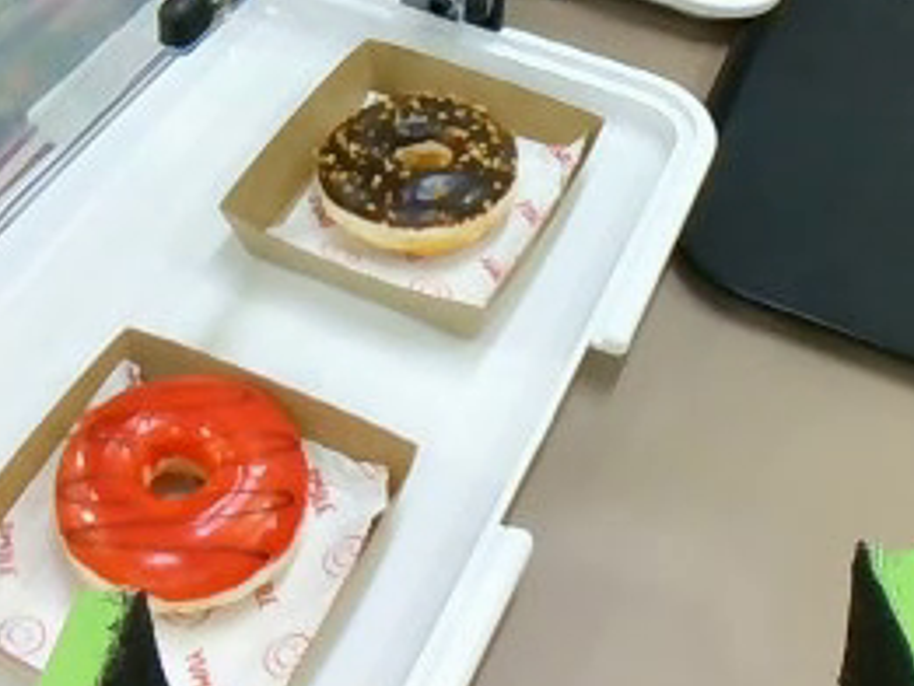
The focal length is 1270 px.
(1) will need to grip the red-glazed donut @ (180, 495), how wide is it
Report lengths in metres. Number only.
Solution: 0.091
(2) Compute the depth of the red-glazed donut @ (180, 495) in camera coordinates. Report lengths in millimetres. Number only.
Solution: 454
